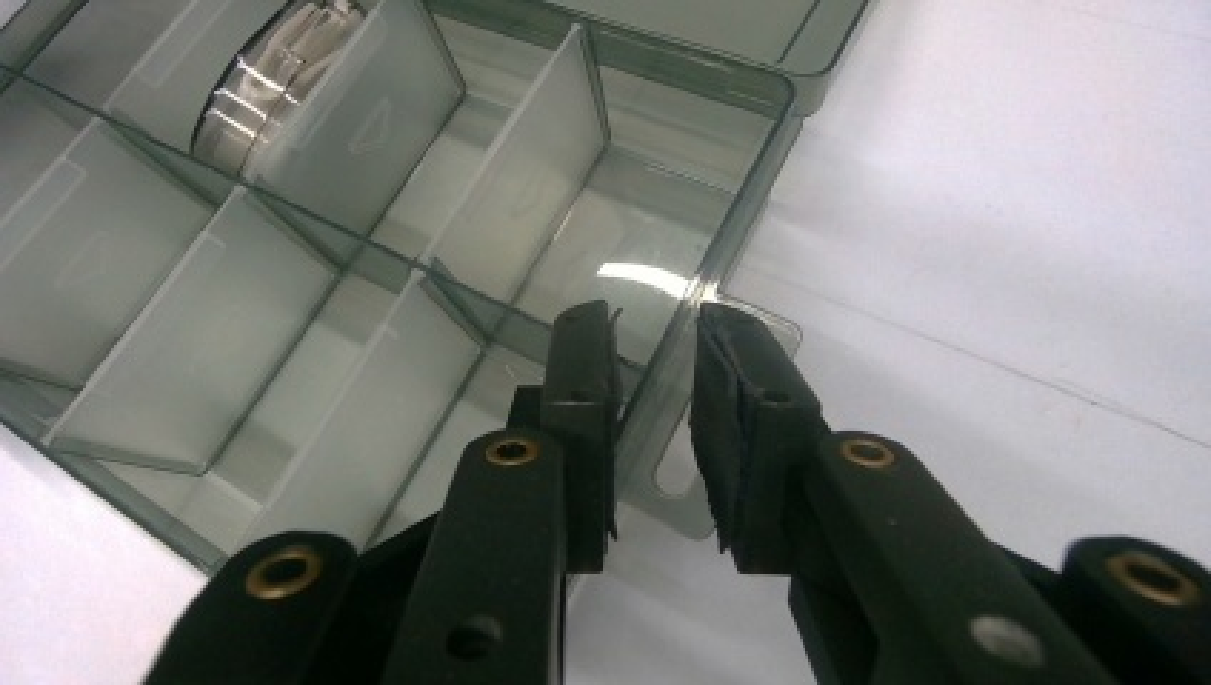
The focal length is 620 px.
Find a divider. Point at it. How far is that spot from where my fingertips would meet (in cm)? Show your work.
Where the fingertips would meet: pixel (653, 378), depth ≈ 11.2 cm
Divider: pixel (167, 398), depth ≈ 13.4 cm
Forward = object depth - fingertip depth = 13.4 - 11.2 = 2.2 cm
Right of the fingertips ≈ -10.4 cm
Down from the fingertips ≈ 0.6 cm
Straight-line distance = √(forward² + right² + down²) = √(2.2² + (-10.4)² + 0.6²) = 10.6 cm
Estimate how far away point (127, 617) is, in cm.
14.6
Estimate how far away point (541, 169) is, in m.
0.14
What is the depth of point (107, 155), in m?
0.15
